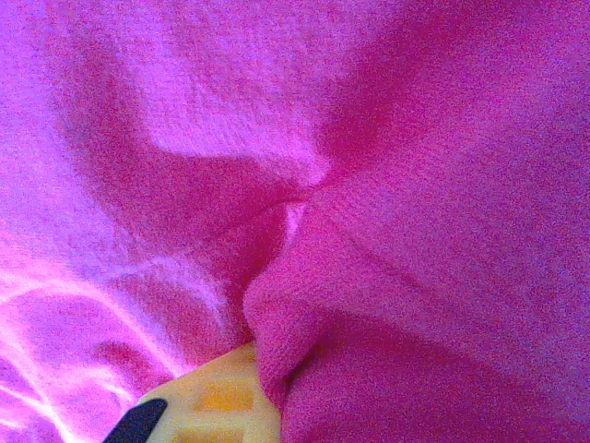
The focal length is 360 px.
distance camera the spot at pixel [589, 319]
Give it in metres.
The camera is 0.062 metres from the spot at pixel [589, 319].
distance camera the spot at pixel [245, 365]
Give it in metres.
The camera is 0.076 metres from the spot at pixel [245, 365].
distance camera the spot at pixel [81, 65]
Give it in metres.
The camera is 0.078 metres from the spot at pixel [81, 65].
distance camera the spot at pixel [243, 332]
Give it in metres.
The camera is 0.096 metres from the spot at pixel [243, 332].
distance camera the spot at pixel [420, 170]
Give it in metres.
The camera is 0.063 metres from the spot at pixel [420, 170].
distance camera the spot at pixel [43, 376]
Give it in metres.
The camera is 0.119 metres from the spot at pixel [43, 376].
